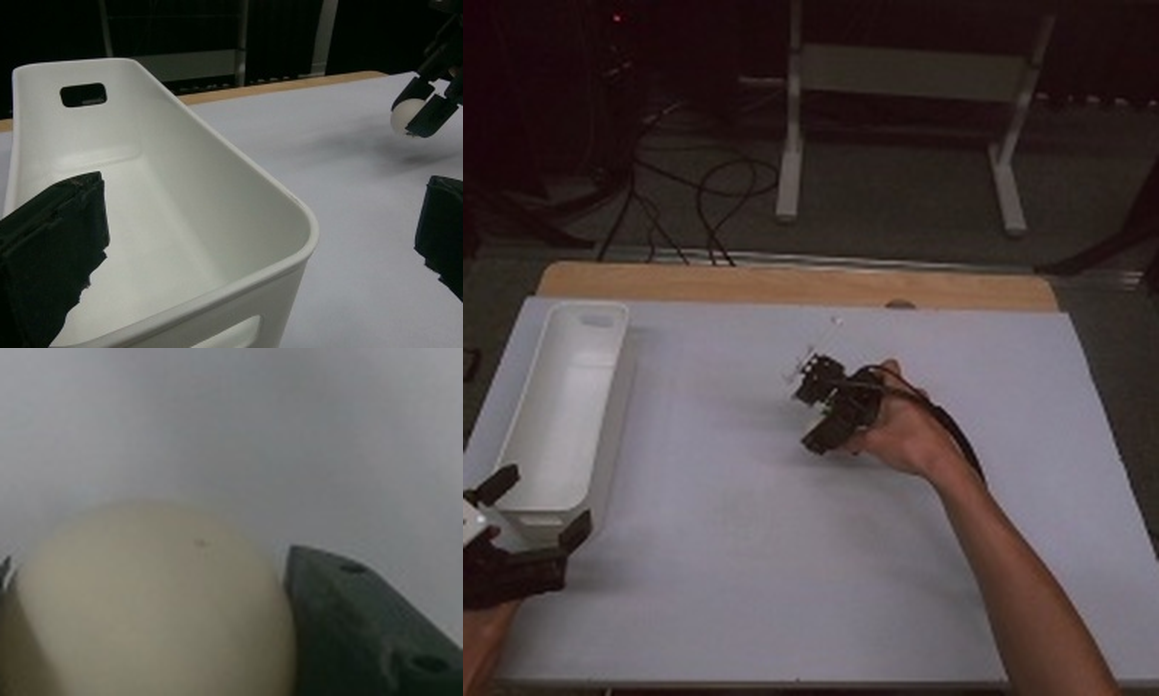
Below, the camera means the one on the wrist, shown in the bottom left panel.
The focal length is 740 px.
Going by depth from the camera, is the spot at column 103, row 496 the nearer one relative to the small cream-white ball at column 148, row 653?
No
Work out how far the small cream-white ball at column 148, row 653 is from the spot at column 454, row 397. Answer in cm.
Straight line: 12.3 cm.
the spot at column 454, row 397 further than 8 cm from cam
Yes
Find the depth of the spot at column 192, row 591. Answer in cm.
About 7.3 cm from the camera.
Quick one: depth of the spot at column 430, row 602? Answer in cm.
Roughly 16.6 cm.
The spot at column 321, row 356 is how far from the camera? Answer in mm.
166 mm from the camera.
